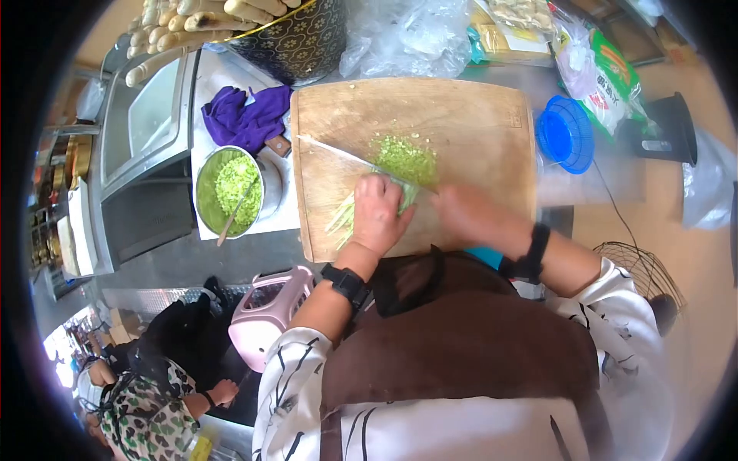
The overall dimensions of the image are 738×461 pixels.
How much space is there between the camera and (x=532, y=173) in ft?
1.442

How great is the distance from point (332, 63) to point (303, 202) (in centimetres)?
27.2

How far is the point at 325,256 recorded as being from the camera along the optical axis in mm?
438

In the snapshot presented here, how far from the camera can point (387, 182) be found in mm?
369

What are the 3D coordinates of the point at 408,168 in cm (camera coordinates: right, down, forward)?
(2.8, -11.0, 39.7)

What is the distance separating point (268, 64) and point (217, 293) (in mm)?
1399

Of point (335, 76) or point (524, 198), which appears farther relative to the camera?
point (524, 198)

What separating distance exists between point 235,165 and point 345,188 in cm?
22.3

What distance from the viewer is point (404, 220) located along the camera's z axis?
0.394m

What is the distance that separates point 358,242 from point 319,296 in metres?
0.104

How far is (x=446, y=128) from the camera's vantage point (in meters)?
0.399

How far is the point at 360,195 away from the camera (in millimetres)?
366

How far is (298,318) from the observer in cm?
29.9

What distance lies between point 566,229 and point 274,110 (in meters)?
1.475

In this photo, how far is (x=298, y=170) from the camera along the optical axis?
15.45 inches

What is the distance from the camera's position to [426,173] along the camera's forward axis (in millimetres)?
409

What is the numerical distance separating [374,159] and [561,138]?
468mm

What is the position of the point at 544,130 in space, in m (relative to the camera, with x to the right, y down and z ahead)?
(0.361, -0.243, 0.438)

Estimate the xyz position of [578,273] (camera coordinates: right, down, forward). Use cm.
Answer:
(23.2, 5.1, 22.6)
